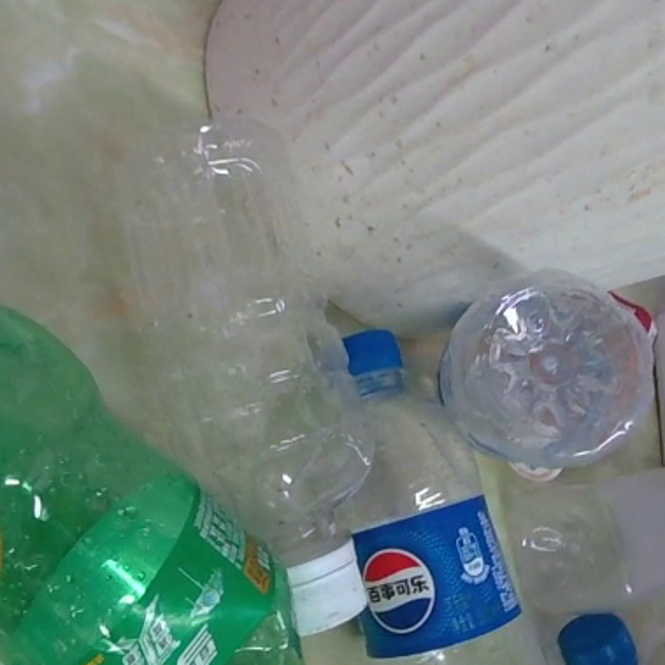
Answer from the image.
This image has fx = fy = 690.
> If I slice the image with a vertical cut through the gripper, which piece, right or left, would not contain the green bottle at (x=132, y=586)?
right
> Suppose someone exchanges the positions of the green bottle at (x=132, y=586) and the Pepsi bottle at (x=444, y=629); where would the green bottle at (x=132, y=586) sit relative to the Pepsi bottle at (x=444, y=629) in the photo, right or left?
right
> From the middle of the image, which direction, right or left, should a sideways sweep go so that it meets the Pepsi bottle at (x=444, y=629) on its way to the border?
right
